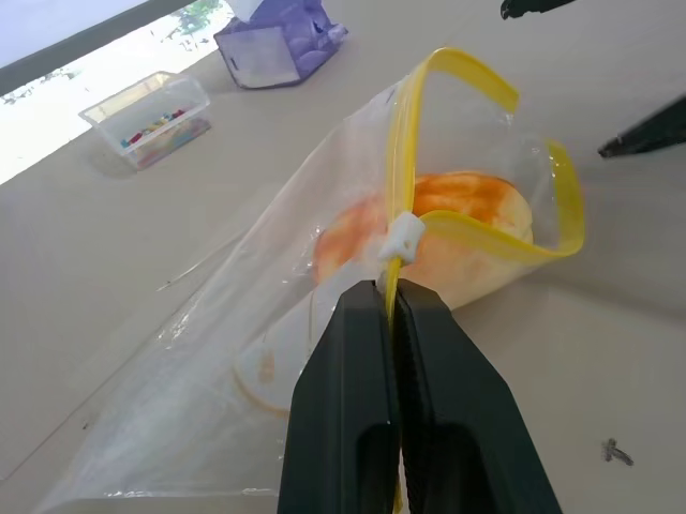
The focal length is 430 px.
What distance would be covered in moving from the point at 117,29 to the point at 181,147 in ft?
1.289

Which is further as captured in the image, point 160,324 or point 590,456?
point 160,324

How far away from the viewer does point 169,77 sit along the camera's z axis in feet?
1.398

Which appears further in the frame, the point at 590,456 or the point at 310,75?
the point at 310,75

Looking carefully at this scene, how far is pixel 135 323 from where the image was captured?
23.8cm

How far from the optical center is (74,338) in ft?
0.802

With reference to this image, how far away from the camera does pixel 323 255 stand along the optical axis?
0.180 meters

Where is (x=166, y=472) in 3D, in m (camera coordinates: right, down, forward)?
(-0.071, 0.084, 0.167)

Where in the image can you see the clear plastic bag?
[268, 321]

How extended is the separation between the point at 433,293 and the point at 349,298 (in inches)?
0.66

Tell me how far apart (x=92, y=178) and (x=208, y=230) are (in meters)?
0.206

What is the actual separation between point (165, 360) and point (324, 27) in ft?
1.252

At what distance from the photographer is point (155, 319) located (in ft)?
0.771

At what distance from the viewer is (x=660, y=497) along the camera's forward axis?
0.388 feet

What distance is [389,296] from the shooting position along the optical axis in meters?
0.086

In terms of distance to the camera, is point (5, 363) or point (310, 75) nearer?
point (5, 363)

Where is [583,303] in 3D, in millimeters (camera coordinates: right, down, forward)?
(96, 16, 167)

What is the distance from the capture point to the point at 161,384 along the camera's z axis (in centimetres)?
20.1
